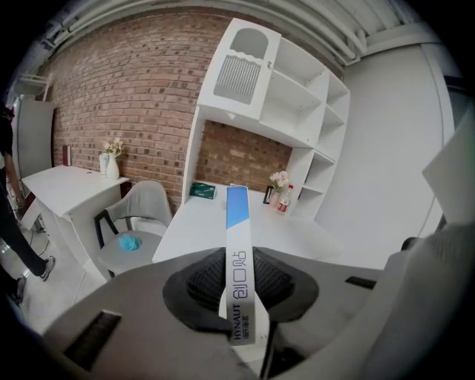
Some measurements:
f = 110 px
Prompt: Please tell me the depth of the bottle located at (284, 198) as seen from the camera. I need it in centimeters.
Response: It's about 77.4cm away.

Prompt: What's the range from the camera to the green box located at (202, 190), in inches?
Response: Roughly 29.1in.

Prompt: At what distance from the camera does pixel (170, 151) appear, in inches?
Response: 30.6in or so.

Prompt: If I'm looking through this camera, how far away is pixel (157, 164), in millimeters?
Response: 791mm.

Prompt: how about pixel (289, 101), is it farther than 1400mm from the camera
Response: no

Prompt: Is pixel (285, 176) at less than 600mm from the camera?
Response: no

